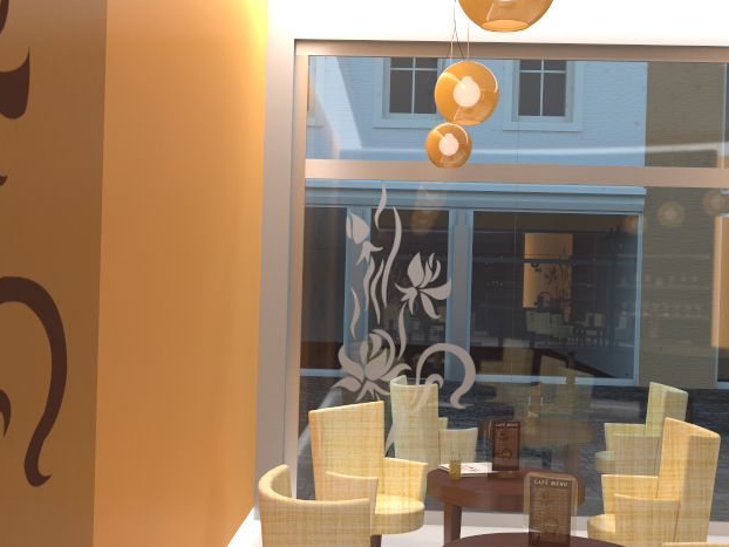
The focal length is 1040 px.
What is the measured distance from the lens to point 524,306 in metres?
7.54

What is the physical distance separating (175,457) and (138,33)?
1.95m

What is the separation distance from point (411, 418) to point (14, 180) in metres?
5.17

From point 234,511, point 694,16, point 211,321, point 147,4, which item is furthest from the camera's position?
point 694,16

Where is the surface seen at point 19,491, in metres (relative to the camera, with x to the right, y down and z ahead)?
(-0.94, 0.59, 2.80)

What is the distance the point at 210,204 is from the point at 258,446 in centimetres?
258

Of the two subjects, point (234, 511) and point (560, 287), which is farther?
point (560, 287)

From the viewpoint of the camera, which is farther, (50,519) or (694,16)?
(694,16)

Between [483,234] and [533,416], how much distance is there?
137 centimetres

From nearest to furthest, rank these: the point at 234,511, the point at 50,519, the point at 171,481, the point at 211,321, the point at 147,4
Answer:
the point at 50,519, the point at 147,4, the point at 171,481, the point at 211,321, the point at 234,511

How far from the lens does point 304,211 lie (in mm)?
7603

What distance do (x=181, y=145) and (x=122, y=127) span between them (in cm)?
100

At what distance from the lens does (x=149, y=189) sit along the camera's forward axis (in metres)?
4.17

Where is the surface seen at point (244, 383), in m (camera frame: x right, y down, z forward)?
(-0.80, 0.73, 6.89)

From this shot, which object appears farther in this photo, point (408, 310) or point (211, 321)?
point (408, 310)

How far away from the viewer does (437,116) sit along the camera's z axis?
7584 mm

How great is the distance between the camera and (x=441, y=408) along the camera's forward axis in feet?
24.8

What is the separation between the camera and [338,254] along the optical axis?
24.9 ft

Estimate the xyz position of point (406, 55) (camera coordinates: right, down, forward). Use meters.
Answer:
(0.30, -1.58, 7.58)

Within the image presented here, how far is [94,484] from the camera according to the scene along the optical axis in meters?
3.51

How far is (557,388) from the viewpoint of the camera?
24.7 feet

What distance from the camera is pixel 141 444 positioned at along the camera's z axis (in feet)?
13.6

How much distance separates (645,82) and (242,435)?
380cm
